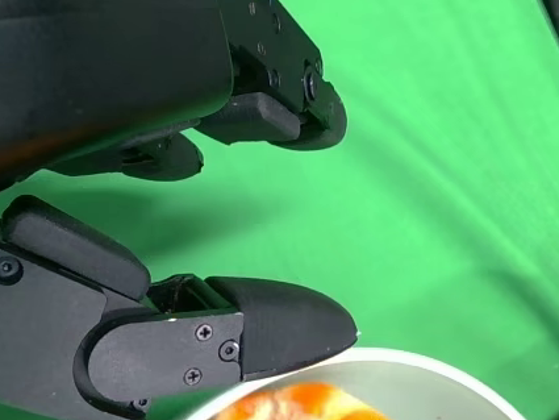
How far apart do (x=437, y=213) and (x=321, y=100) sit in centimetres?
16.4

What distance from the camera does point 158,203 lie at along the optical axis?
231 mm

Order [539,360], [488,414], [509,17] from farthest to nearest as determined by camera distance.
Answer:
[509,17] > [539,360] > [488,414]

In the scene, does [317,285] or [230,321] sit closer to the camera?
[230,321]

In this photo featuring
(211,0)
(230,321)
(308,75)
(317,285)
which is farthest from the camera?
(317,285)

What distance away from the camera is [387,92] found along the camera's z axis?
1.039 ft

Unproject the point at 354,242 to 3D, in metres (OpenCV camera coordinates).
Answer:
(0.039, 0.018, 0.274)

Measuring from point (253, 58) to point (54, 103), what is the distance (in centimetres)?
7.5

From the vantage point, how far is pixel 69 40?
72mm

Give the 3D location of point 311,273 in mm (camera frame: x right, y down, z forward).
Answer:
(15, 32, 257)

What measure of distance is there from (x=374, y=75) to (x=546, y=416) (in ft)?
0.743

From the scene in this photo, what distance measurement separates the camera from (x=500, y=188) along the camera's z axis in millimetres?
342

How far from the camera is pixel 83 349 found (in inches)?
4.12

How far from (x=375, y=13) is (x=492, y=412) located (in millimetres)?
238

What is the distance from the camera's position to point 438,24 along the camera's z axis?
35.8 cm

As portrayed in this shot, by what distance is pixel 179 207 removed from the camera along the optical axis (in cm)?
23.5

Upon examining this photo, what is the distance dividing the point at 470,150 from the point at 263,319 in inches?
9.96

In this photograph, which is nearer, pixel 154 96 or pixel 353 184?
pixel 154 96

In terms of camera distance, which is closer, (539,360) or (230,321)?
(230,321)

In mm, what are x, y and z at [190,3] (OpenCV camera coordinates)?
(-16, -36, 93)

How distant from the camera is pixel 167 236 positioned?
0.749 feet

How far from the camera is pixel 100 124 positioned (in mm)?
77

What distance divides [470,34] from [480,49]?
1.2 cm
